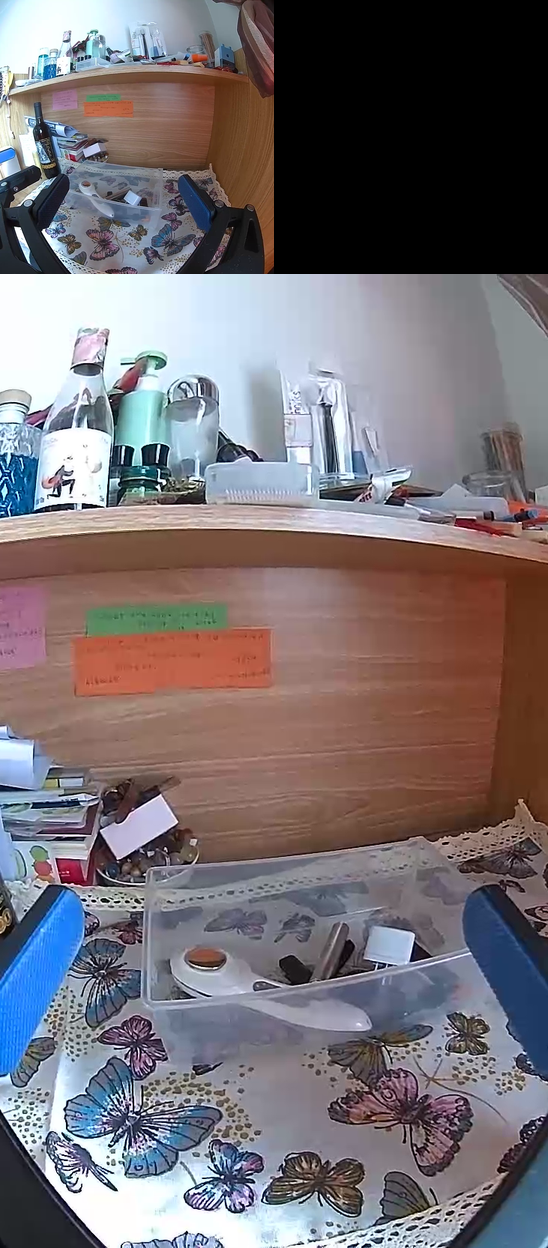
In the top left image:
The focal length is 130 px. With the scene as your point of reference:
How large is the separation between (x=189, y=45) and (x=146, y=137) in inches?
16.56

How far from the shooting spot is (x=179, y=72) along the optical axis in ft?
0.768

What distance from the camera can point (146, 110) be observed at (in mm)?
478

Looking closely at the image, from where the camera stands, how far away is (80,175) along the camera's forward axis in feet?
1.421

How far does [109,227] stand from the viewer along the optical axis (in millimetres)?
246

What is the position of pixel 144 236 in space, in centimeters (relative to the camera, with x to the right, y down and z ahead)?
(2.4, 21.9, 22.6)

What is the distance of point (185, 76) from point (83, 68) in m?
0.234

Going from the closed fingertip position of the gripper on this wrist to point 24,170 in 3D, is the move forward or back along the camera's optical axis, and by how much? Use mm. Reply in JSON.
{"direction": "back", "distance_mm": 34}

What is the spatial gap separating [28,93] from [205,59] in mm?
642

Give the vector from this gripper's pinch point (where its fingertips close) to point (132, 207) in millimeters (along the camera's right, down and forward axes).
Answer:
(5, 103, 109)

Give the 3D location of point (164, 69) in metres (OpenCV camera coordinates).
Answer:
(0.058, -0.134, 0.232)

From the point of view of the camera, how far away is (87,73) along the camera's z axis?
0.249 metres

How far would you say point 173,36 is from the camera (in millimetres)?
387

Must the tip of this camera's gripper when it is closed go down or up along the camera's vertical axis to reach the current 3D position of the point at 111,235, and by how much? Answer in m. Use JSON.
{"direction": "down", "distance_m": 0.180}

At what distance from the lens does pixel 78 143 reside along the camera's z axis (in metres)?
0.447

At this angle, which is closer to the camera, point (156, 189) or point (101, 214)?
point (101, 214)

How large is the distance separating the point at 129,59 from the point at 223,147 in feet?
1.216

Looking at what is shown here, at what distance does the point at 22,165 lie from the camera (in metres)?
0.401

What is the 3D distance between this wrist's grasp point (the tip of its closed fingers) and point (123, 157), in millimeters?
422

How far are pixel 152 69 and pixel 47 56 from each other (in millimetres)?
442

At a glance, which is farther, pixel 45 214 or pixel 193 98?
pixel 193 98

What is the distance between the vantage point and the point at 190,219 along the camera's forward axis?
0.263 metres

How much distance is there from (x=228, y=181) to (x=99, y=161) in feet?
1.471

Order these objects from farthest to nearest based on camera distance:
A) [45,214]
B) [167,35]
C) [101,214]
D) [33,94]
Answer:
[33,94]
[167,35]
[101,214]
[45,214]

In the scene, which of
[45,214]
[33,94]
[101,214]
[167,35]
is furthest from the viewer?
[33,94]

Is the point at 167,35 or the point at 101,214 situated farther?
the point at 167,35

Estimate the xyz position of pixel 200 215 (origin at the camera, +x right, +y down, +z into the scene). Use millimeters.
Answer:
(43, 50, 67)
